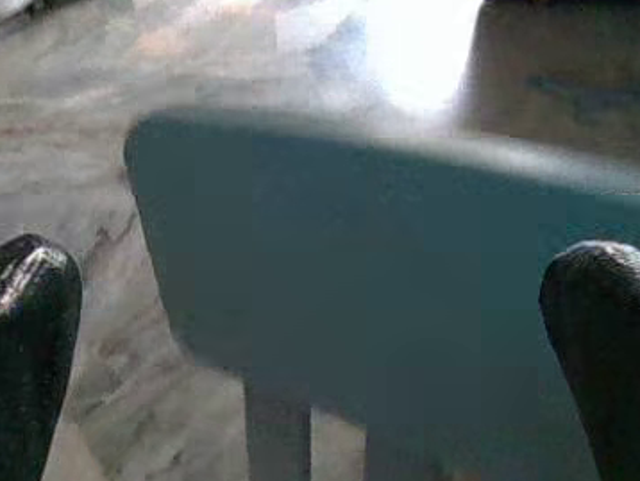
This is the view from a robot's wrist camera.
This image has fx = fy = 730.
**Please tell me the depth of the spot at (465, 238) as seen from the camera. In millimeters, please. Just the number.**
346

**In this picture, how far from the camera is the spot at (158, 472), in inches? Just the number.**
39.7

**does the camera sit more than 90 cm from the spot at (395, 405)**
no

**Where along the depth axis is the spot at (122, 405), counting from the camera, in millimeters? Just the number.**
1101

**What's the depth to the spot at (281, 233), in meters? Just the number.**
0.400

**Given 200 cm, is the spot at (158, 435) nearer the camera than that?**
yes

